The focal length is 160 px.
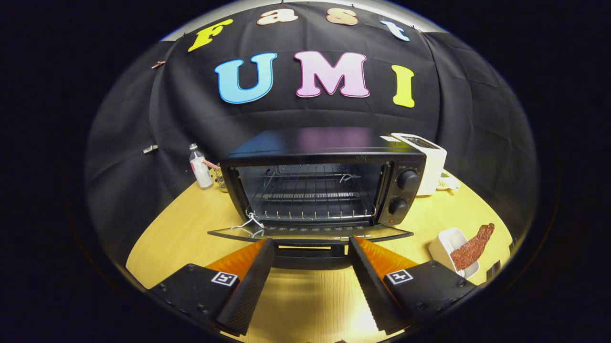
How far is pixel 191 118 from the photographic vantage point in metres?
0.580

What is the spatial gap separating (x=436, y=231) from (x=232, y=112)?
93.8cm

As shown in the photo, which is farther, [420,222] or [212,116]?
[212,116]

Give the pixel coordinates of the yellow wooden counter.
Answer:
(166,238)

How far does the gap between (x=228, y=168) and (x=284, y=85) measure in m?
0.623

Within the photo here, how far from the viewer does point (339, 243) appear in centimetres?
14.9

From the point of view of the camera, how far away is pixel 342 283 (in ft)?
0.621

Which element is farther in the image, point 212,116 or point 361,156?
point 212,116

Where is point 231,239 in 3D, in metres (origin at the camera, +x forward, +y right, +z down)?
(0.289, -0.174, 0.157)

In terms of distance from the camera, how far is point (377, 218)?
27.9 cm

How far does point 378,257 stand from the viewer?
0.097m

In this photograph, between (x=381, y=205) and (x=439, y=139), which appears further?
(x=439, y=139)

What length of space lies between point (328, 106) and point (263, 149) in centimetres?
59.1

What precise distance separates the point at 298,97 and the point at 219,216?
66.4 cm

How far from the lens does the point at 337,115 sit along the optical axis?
28.14 inches

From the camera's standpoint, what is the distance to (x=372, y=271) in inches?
3.09

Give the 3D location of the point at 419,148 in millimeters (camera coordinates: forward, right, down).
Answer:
(329, 285, -87)

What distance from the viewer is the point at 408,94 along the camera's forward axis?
64.6 centimetres

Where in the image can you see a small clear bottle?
(200,166)
